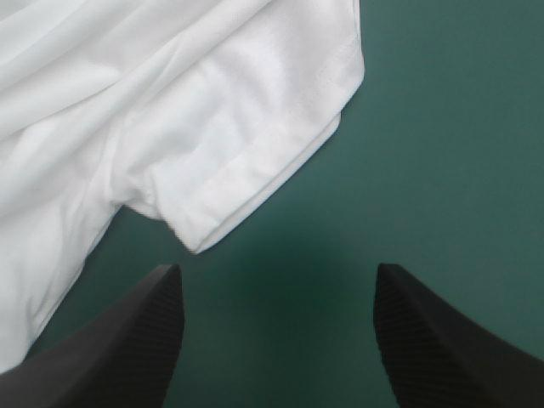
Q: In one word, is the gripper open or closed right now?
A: Open
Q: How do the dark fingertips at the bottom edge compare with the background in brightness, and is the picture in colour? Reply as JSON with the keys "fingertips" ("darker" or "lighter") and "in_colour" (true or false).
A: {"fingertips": "darker", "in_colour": true}
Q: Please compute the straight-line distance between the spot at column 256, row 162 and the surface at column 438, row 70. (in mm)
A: 112 millimeters.
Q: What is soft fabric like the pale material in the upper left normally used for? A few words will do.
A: Making clothing or household linens
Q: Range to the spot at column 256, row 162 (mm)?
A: 225 millimeters.
